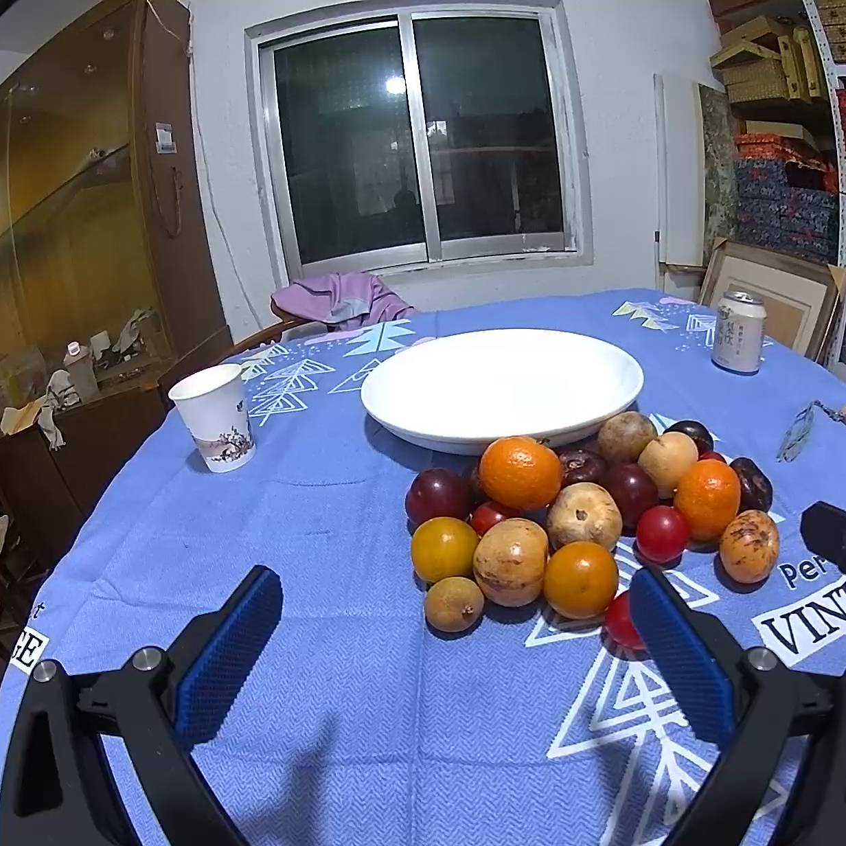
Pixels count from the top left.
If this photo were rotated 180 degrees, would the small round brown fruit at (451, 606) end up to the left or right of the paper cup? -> left
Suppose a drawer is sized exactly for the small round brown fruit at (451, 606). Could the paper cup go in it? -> no
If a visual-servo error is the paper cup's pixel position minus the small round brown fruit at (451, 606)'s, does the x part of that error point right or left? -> left
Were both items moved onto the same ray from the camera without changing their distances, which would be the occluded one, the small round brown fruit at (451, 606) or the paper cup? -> the paper cup
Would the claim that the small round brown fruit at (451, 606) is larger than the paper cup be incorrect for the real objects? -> yes
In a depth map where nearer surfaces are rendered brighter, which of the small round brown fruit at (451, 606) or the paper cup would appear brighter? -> the small round brown fruit
